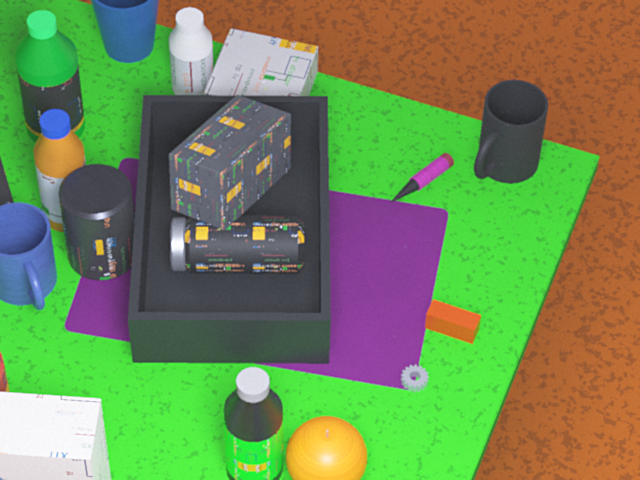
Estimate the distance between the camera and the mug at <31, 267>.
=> 1.94m
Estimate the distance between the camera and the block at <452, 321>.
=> 1.96m
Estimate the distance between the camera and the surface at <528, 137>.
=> 2.05m
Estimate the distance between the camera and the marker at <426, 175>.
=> 2.09m
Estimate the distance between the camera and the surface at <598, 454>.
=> 2.73m
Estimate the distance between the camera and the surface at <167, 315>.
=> 1.90m
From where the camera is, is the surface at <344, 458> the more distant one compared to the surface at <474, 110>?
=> no
